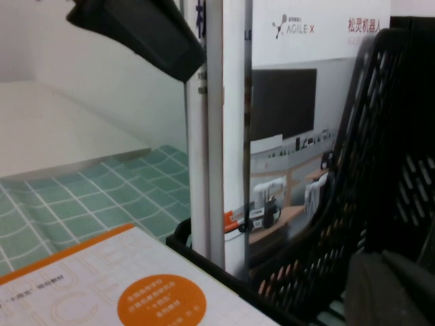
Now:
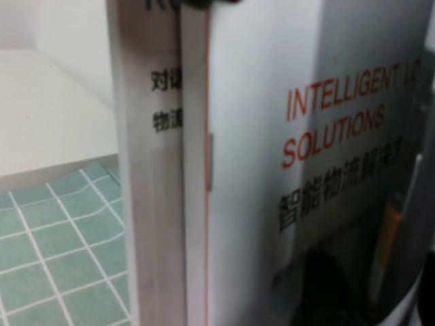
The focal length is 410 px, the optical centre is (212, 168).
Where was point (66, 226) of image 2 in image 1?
[100, 195]
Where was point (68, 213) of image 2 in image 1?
[100, 187]
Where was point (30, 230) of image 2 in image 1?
[77, 197]
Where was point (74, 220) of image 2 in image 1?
[105, 191]
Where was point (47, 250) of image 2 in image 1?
[91, 208]
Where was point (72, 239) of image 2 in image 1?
[106, 201]
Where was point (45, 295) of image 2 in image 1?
[98, 229]
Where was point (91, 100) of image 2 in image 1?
[94, 116]
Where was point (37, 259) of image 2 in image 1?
[86, 212]
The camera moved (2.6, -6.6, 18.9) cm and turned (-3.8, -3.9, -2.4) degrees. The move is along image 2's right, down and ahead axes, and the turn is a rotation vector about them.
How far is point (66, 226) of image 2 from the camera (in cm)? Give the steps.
In image 1: (100, 195)
Lens distortion: small
With the camera's turn undone = (100, 195) rotated by (3.8, 3.9, 2.4) degrees = (129, 164)
Parallax in x = 129 - 66 = 63 px
Pixels from centre = 129 - 212 = -83 px
Depth = (focal length * move right - pixels from centre * move ahead) / parallax = (410 * 2.6 - (-83) * 18.9) / 63 = (1066 - (-1568.7)) / 63 = 2634.7 / 63 = 41.8 cm
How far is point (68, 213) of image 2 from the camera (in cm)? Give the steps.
In image 1: (100, 187)
Lens distortion: small
With the camera's turn undone = (100, 187) rotated by (3.8, 3.9, 2.4) degrees = (129, 156)
Parallax in x = 129 - 68 = 61 px
Pixels from centre = 129 - 212 = -83 px
Depth = (focal length * move right - pixels from centre * move ahead) / parallax = (410 * 2.6 - (-83) * 18.9) / 61 = (1066 - (-1568.7)) / 61 = 2634.7 / 61 = 43.2 cm
